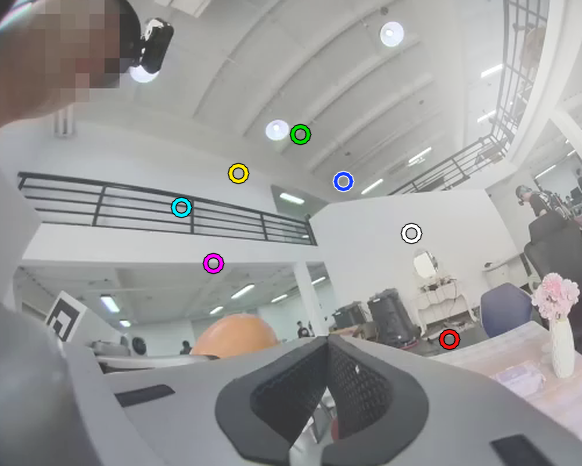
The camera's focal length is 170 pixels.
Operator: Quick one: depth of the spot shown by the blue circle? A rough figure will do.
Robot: 7.1 m
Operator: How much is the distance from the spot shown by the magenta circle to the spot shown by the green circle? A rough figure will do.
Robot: 4.4 m
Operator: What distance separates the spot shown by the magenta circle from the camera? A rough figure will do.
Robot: 2.5 m
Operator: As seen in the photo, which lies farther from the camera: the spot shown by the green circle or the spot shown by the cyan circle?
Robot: the spot shown by the green circle
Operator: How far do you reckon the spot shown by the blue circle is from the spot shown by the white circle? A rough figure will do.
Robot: 4.8 m
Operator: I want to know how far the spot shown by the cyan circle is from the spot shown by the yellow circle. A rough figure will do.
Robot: 1.7 m
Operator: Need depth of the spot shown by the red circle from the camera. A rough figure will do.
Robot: 1.6 m
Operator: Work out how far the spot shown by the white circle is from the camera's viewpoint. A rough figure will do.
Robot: 2.8 m
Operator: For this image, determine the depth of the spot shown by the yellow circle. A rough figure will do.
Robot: 4.1 m
